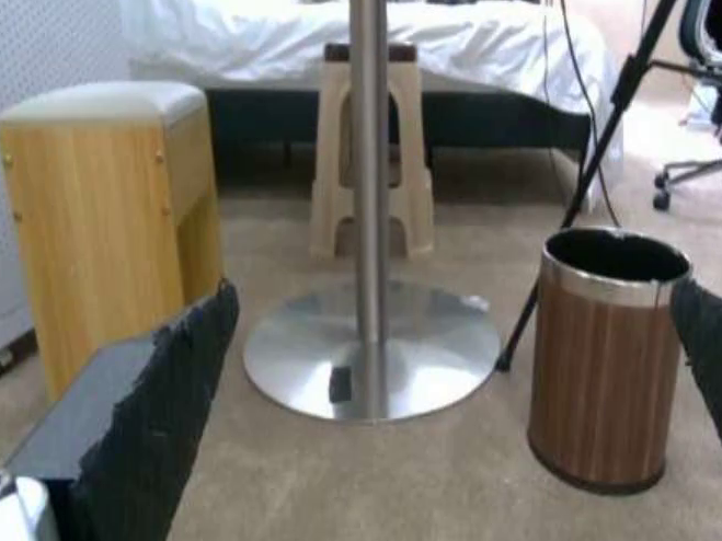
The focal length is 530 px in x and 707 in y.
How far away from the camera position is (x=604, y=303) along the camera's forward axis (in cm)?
68.3

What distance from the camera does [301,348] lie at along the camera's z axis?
114.8cm

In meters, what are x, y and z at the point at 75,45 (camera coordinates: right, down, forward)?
(-0.635, -0.376, 1.266)

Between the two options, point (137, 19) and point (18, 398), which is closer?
point (18, 398)

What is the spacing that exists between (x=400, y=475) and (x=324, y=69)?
41.52 inches

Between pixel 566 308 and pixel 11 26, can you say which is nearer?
pixel 566 308

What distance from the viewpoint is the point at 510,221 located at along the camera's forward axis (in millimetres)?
1850

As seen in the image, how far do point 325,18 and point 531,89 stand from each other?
78.4cm

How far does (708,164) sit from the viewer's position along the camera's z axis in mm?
2061

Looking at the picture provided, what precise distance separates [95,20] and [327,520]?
1074 mm

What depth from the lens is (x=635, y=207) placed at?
74.48 inches

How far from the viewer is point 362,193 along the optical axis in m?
1.067

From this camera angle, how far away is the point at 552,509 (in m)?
0.728

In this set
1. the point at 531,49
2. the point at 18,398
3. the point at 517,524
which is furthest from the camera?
the point at 531,49

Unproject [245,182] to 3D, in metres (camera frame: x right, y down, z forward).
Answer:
(-0.527, -0.305, 2.531)

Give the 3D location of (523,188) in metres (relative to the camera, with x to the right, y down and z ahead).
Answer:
(0.682, -0.261, 2.207)

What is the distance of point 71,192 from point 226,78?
1.360 metres

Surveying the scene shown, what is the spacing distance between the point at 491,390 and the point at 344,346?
1.071ft

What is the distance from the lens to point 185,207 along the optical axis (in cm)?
94.6

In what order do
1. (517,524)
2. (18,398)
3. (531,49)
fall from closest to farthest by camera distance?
(517,524) → (18,398) → (531,49)

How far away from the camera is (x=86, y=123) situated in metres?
0.836

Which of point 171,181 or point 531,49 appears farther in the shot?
point 531,49

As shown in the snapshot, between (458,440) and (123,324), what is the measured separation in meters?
0.573
